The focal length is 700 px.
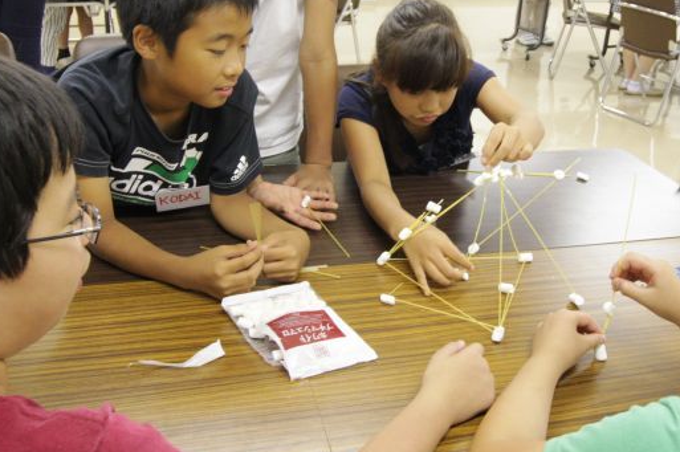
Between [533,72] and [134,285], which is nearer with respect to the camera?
[134,285]

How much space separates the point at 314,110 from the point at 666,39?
3647 mm

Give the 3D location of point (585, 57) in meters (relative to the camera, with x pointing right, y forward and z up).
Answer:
(2.53, 6.96, 1.74)

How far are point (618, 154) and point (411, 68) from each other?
78 centimetres

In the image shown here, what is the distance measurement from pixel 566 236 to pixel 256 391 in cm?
87

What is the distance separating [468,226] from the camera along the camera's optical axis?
1617 mm

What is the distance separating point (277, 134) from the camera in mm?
1998

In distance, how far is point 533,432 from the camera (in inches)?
37.0

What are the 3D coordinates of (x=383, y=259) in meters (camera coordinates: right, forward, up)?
(0.09, 1.41, -0.06)

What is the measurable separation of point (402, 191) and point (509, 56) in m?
5.48

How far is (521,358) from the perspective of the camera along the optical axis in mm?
1149

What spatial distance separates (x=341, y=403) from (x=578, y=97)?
512 centimetres

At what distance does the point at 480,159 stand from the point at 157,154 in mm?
861

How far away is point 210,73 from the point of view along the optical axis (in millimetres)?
1400

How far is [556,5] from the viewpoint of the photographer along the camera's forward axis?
8.88m

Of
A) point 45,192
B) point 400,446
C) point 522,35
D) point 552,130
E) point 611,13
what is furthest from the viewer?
point 522,35

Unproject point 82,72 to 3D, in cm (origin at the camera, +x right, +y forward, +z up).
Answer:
(-53, 144, 32)

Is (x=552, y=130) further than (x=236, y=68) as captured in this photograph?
Yes

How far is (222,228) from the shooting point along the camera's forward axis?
154 cm

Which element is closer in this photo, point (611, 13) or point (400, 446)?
point (400, 446)

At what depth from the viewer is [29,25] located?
326cm

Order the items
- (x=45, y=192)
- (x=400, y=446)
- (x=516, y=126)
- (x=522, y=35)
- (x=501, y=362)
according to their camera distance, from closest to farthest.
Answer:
(x=45, y=192), (x=400, y=446), (x=501, y=362), (x=516, y=126), (x=522, y=35)

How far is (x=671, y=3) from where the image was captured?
15.0 feet
